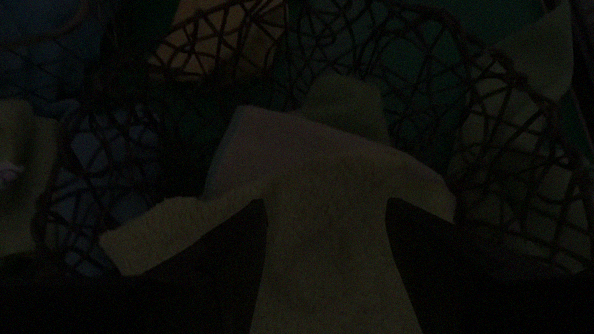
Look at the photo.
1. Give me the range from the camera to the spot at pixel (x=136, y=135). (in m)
around 0.225 meters
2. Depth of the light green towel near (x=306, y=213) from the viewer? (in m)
around 0.141 meters
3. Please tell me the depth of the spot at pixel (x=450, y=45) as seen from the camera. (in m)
around 0.334 meters
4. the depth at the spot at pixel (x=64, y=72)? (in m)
around 0.305 meters
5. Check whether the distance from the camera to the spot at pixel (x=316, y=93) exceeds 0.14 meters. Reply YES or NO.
YES
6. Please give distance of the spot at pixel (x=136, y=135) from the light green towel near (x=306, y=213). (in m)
around 0.157 meters
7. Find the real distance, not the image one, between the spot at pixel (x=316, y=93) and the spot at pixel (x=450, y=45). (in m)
around 0.186 meters
